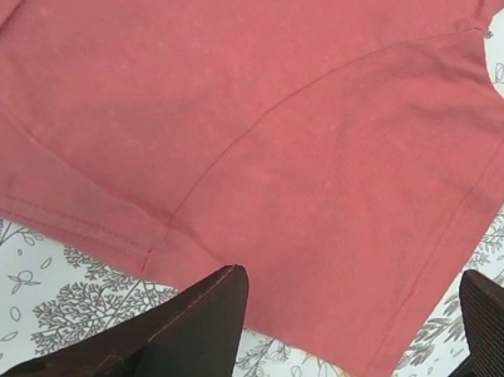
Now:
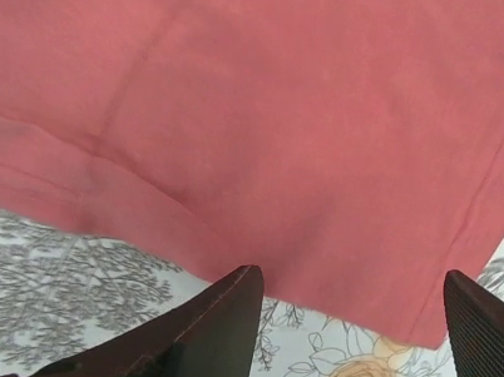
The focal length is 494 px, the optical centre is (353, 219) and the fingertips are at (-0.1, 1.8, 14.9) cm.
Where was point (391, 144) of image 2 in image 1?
[366, 233]
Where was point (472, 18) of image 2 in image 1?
[427, 154]
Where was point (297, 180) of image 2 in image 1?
[300, 253]
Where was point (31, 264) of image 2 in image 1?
[102, 299]
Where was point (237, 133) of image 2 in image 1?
[265, 219]
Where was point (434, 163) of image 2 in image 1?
[394, 247]
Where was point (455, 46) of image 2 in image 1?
[415, 172]
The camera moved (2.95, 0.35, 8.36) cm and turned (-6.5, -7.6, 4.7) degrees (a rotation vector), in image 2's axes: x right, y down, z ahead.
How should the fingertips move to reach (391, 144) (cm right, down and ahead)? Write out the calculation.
In image 1: (366, 233)
Lens distortion: small
Corrected for the turn = (366, 233) rotated by (6.5, 7.6, -4.7) degrees = (431, 173)
Disparity in x = 431 - 391 = 40 px
Pixels from centre = 431 - 353 = 78 px
Depth = (focal length × move right - pixels from centre × move ahead) / disparity = (494 × 2.95 - 78 × 8.36) / 40 = (1457.3 - 652.08) / 40 = 805.22 / 40 = 20.1 cm
Right of the camera = (x - centre x) × depth / focal length = (391 - 353) × 20.1 / 494 = 1.5 cm
Down from the camera = (y - centre y) × depth / focal length = (144 - 219) × 20.1 / 494 = -3.1 cm
Offset = (right, down, depth) - fingertips = (1.5, -3.1, 20.1) - (-0.1, 1.8, 14.9) = (1.6, -4.9, 5.2) cm
Between the fingers? no
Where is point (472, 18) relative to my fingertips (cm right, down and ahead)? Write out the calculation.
In image 1: (427, 154)
Lens distortion: small
Corrected for the turn = (427, 154) rotated by (6.5, 7.6, -4.7) degrees = (490, 84)
Disparity in y = 84 - 18 = 66 px
Pixels from centre = 84 - 219 = -135 px
Depth = (focal length × move down - pixels from centre × move ahead) / disparity = (494 × 0.35 - (-135) × 8.36) / 66 = (172.9 - (-1128.6)) / 66 = 1301.5 / 66 = 19.7 cm
Right of the camera = (x - centre x) × depth / focal length = (472 - 353) × 19.7 / 494 = 4.7 cm
Down from the camera = (y - centre y) × depth / focal length = (18 - 219) × 19.7 / 494 = -8.0 cm
Offset = (right, down, depth) - fingertips = (4.7, -8.0, 19.7) - (-0.1, 1.8, 14.9) = (4.8, -9.8, 4.8) cm
Between the fingers? no
